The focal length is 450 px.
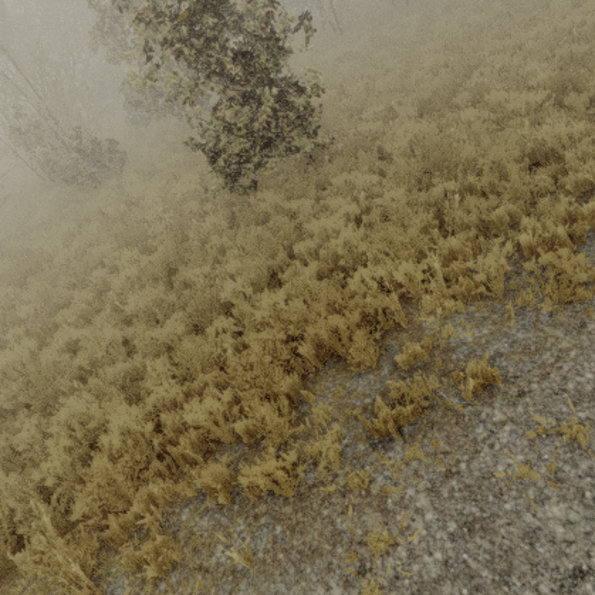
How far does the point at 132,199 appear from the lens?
1253cm

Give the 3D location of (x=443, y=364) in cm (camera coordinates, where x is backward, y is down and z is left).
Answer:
(-469, 65, -147)

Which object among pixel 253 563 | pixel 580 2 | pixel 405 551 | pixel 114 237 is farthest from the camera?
pixel 580 2

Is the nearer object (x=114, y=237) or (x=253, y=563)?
(x=253, y=563)

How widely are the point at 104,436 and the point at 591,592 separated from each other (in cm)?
439

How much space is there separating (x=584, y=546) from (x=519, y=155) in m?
5.67

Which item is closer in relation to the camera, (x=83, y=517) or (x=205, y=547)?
(x=205, y=547)

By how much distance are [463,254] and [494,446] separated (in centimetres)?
265

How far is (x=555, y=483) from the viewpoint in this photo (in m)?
3.51

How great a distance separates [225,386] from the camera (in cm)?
575

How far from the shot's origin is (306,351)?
17.5ft

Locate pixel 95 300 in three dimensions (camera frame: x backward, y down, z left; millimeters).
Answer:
(-8741, 28, 3923)

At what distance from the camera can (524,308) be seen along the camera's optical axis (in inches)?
191

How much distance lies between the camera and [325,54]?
18.5 metres

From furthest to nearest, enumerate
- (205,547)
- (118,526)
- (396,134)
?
1. (396,134)
2. (118,526)
3. (205,547)

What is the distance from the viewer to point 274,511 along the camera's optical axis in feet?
13.6

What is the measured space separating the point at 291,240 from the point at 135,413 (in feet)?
11.9

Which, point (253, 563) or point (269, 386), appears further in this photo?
point (269, 386)

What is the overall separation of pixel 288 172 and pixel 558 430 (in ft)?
25.3

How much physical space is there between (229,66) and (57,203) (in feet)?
37.7

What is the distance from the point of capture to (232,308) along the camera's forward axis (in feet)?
21.2

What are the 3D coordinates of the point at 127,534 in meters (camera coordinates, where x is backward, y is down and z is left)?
(-4.51, 2.26, 1.65)

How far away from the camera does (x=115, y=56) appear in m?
14.0
